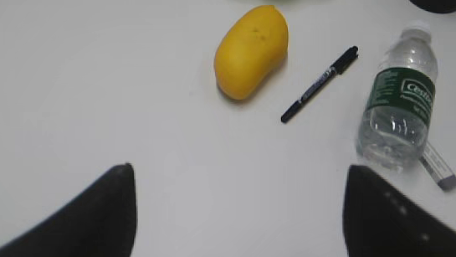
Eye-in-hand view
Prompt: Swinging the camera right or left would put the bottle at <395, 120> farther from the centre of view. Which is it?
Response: left

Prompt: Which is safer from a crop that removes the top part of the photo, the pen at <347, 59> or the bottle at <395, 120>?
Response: the bottle

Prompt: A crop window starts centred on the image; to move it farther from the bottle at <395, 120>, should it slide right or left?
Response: left

